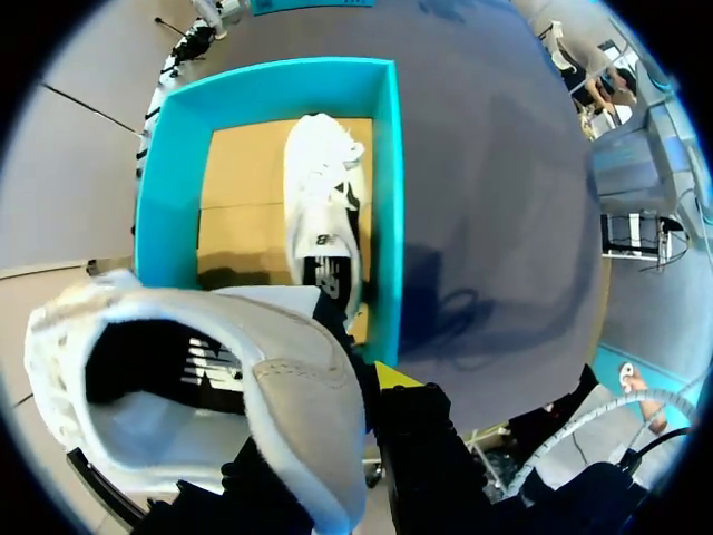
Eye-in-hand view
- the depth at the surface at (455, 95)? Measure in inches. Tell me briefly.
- The distance between the lens and the surface at (455, 95) is 12.7 in.
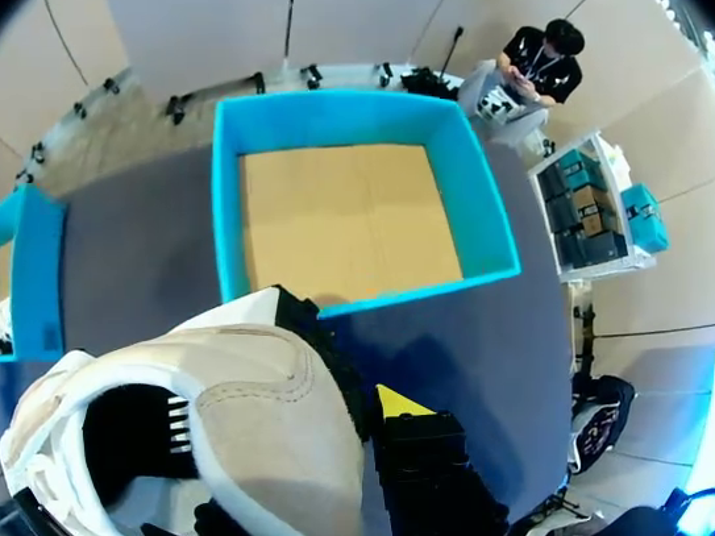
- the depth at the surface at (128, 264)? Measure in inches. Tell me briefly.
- The distance between the lens and the surface at (128, 264) is 13.5 in.
